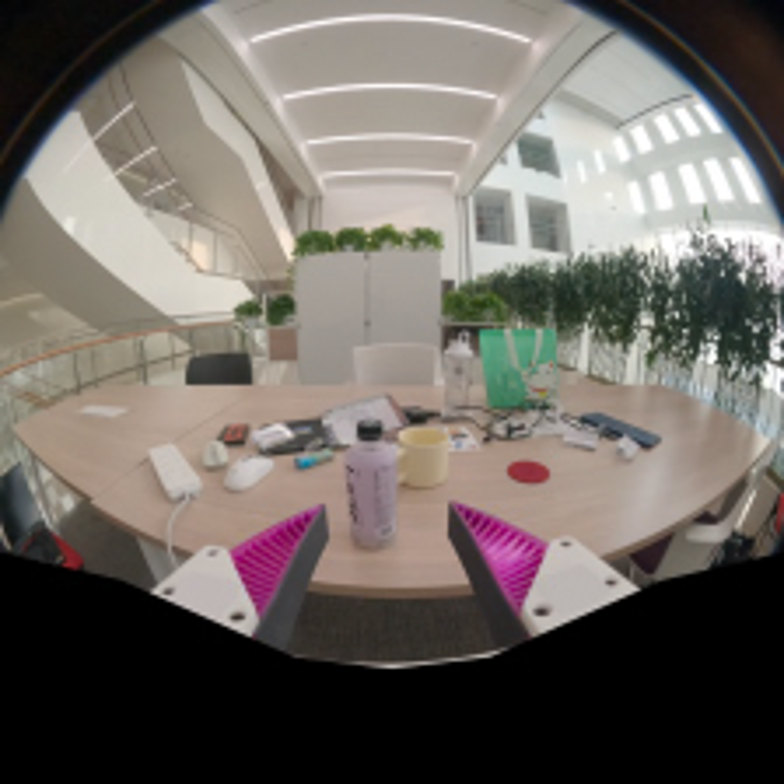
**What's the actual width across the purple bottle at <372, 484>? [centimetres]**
Around 5.8 cm

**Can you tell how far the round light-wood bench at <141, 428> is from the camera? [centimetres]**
Around 73.9 cm

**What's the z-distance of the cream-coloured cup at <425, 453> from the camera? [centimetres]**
Around 51.3 cm

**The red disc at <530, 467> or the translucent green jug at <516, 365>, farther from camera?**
The translucent green jug

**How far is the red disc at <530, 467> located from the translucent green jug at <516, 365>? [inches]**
Around 17.1 in

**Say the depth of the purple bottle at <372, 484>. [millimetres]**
Around 339 mm

